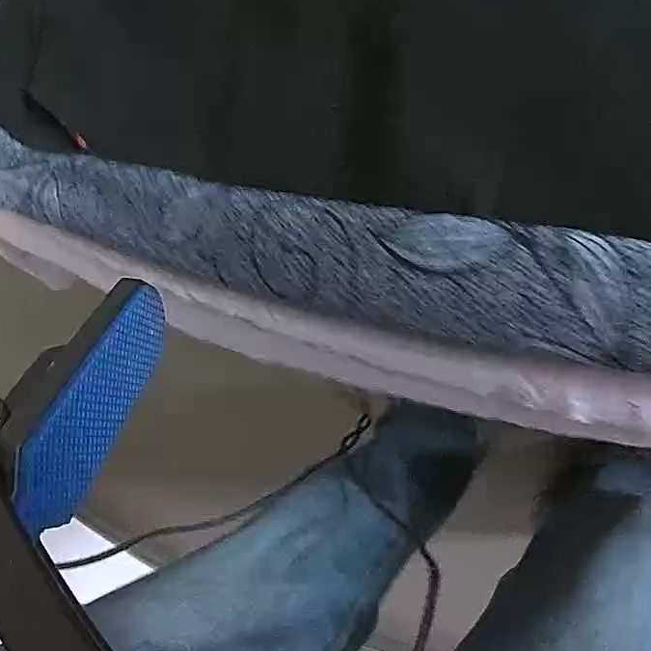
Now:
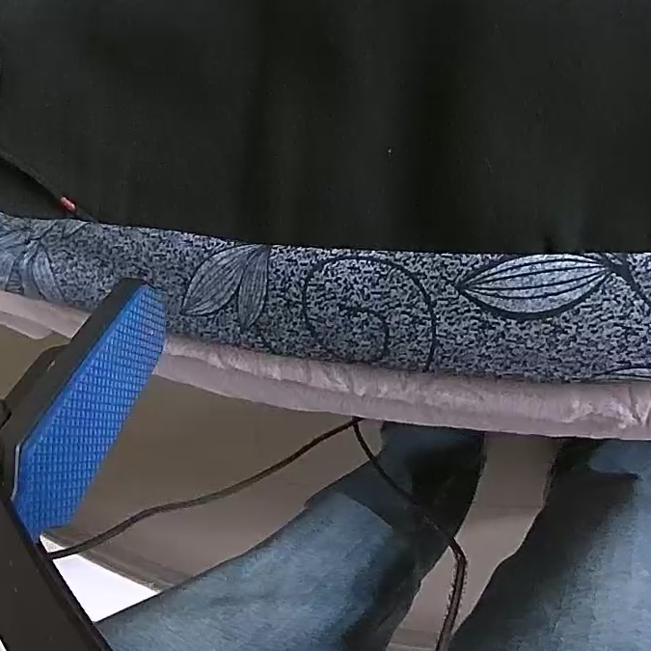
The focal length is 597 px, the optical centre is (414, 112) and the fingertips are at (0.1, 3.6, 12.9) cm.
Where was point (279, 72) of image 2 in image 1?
[261, 39]
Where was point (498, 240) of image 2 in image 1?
[419, 200]
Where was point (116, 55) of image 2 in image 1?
[135, 17]
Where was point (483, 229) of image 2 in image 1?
[415, 189]
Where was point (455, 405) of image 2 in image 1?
[378, 360]
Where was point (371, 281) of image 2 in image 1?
[308, 224]
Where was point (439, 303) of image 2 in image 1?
[361, 251]
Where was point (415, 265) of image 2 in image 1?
[344, 214]
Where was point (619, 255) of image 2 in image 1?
[525, 225]
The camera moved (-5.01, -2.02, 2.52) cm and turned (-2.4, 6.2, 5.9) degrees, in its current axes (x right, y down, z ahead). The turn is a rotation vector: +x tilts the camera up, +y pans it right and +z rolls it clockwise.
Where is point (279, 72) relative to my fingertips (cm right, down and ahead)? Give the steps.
In image 1: (261, 39)
Lens distortion: small
Without the rotation = (261, 39) rotated by (2.4, -6.2, -5.9) degrees = (181, 31)
Parallax in x = 181 - 279 = -98 px
Pixels from centre = 181 - 414 = -233 px
Depth = (focal length * move right - pixels from centre * move ahead) / parallax = (597 * (-5.01) - (-233) * 2.52) / (-98) = (-2990.97 - (-587.16)) / (-98) = -2403.81 / (-98) = 24.5 cm
Right of the camera: about -5.7 cm
Down from the camera: about -1.6 cm
Offset = (right, down, depth) - fingertips = (-5.7, -1.6, 24.5) - (0.1, 3.6, 12.9) = (-5.8, -5.2, 11.6) cm
Between the fingers? no
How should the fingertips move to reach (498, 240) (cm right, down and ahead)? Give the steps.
In image 1: (419, 200)
Lens distortion: small
Without the rotation = (419, 200) rotated by (2.4, -6.2, -5.9) degrees = (362, 177)
Parallax in x = 362 - 498 = -136 px
Pixels from centre = 362 - 414 = -52 px
Depth = (focal length * move right - pixels from centre * move ahead) / parallax = (597 * (-5.01) - (-52) * 2.52) / (-136) = (-2990.97 - (-131.04)) / (-136) = -2859.93 / (-136) = 21.0 cm
Right of the camera = (x - centre x) * depth / focal length = (498 - 414) * 21.0 / 597 = 3.0 cm
Down from the camera = (y - centre y) * depth / focal length = (240 - 112) * 21.0 / 597 = 4.5 cm
Offset = (right, down, depth) - fingertips = (3.0, 4.5, 21.0) - (0.1, 3.6, 12.9) = (2.9, 0.9, 8.1) cm
Between the fingers? no
